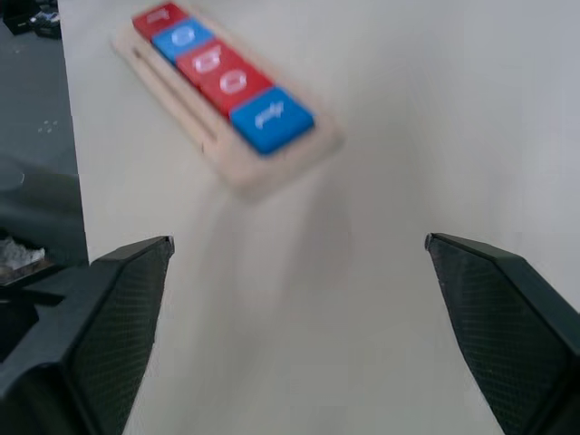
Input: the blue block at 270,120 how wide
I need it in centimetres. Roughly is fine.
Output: 3 cm.
